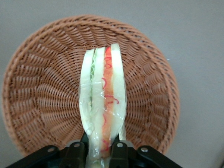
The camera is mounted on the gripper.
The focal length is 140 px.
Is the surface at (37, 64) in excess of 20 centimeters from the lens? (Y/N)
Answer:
Y
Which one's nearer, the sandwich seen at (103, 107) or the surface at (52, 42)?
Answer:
The sandwich seen at (103, 107), it seems.
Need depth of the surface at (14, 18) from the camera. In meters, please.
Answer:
Approximately 0.276 meters.
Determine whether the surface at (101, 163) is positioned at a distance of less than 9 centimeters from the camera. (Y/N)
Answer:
N
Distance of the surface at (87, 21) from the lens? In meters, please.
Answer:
It's about 0.215 meters away.
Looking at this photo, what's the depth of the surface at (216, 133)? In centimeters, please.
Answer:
About 27.9 centimeters.
